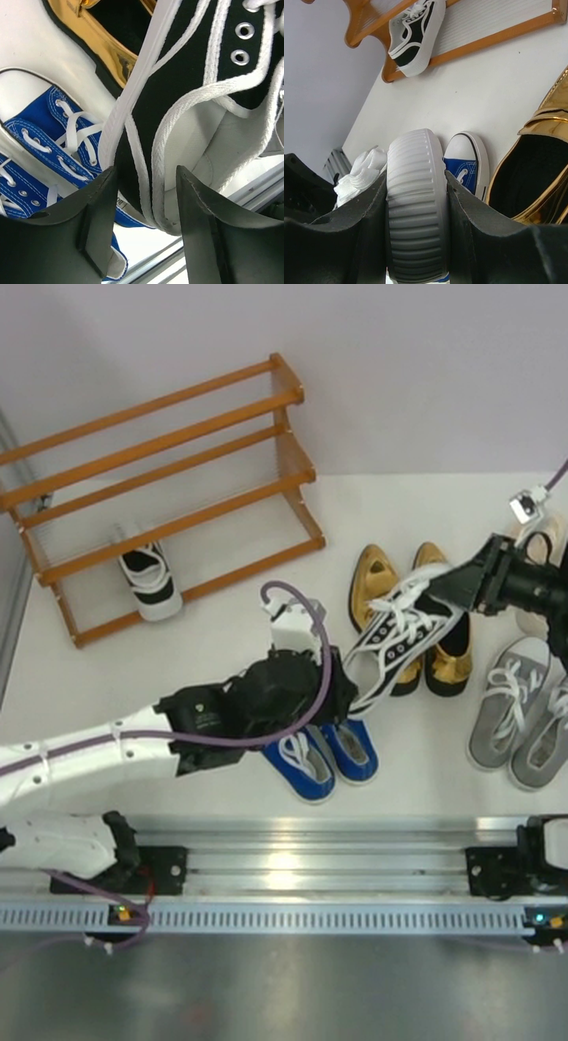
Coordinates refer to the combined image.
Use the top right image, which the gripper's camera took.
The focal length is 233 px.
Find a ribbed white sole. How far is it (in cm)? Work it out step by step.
Pixel: (416, 201)
Edges: (387, 207), (447, 205)
Apparent size = sqrt((447 - 387)^2 + (207 - 205)^2) = 60 px
Actual size: about 2.7 cm
Distance from the camera = focal length * actual size / apparent size = 233 * 2.7 / 60 = 10.5 cm
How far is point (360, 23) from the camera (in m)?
0.622
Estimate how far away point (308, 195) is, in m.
0.297
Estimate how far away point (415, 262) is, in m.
0.098
